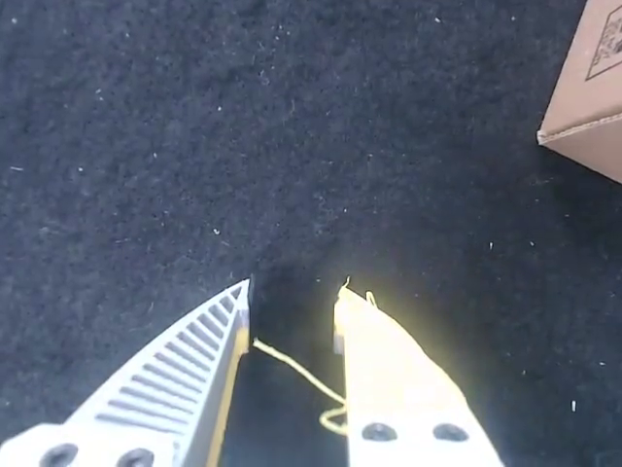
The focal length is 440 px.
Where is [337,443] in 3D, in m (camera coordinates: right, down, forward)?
(0.011, 0.063, 0.129)

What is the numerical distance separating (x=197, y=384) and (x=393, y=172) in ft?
0.270

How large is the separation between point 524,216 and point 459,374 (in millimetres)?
56

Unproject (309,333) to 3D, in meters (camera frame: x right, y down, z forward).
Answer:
(0.003, 0.031, 0.132)

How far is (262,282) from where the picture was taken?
138 millimetres

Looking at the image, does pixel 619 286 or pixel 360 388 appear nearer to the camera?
pixel 360 388

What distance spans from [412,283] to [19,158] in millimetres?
124

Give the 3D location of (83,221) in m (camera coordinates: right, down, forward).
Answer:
(-0.064, -0.002, 0.132)

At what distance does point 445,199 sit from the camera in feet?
0.470

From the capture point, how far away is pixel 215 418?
90 millimetres

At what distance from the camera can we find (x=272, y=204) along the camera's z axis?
140 millimetres

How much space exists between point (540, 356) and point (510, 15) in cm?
11.1

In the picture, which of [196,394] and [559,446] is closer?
[196,394]

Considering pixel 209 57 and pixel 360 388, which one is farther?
pixel 209 57

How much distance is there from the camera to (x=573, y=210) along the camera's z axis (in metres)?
0.147

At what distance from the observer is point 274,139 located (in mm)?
141

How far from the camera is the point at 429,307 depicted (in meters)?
0.132

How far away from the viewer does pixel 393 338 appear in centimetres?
10.3

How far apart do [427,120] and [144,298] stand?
0.341 ft

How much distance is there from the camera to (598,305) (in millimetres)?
146

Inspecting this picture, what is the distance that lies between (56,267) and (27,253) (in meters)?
0.014
